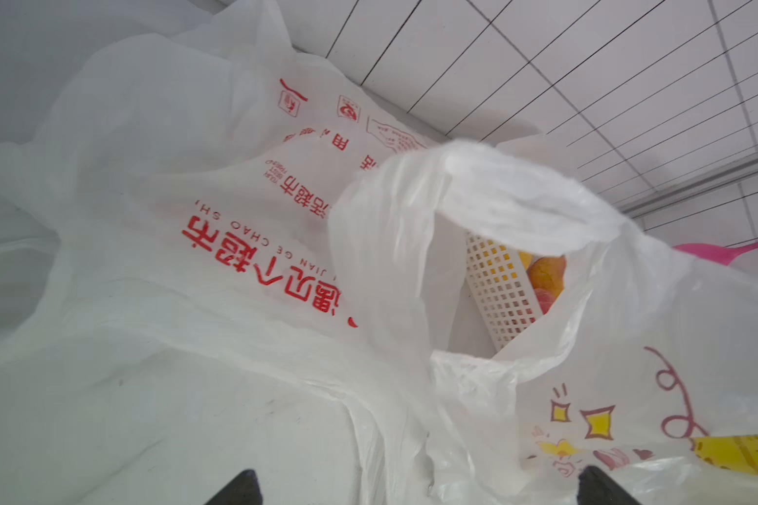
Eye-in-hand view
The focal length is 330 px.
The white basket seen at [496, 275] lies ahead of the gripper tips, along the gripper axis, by 0.287 m.
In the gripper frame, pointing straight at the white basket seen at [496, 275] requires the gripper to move down.
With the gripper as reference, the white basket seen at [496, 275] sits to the right.
